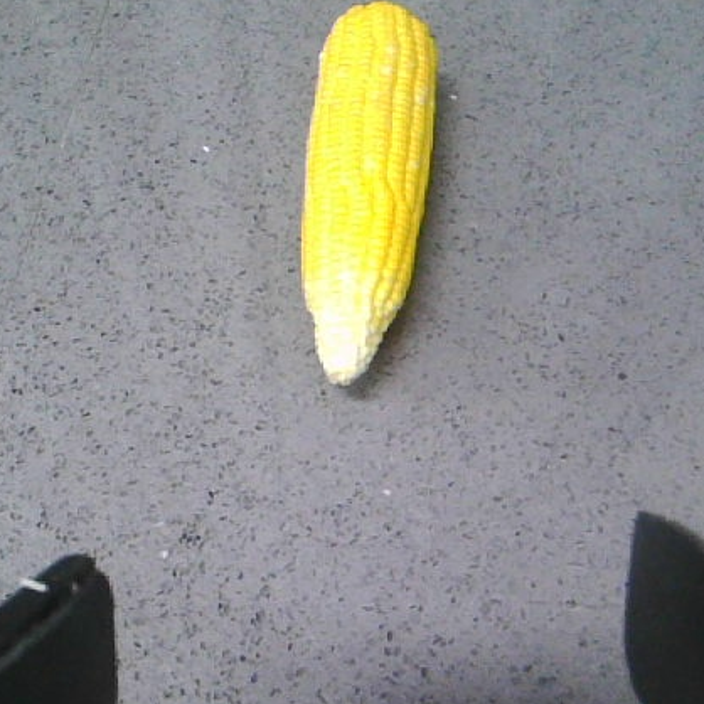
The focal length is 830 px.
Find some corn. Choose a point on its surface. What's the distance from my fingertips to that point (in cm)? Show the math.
Where the fingertips would meet: pixel (381, 608), depth ≈ 11.7 cm
Corn: pixel (371, 130), depth ≈ 32.1 cm
Ahead = object depth - fingertip depth = 32.1 - 11.7 = 20.4 cm
Right of the fingertips ≈ 0.1 cm
Down from the fingertips ≈ -12.9 cm
Straight-line distance = sqrt(ahead^2 + right^2 + down^2) = sqrt(20.4^2 + 0.1^2 + (-12.9)^2) = 24.1 cm
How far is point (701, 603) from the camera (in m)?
0.095
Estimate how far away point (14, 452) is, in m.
0.290
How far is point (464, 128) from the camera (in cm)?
38.9
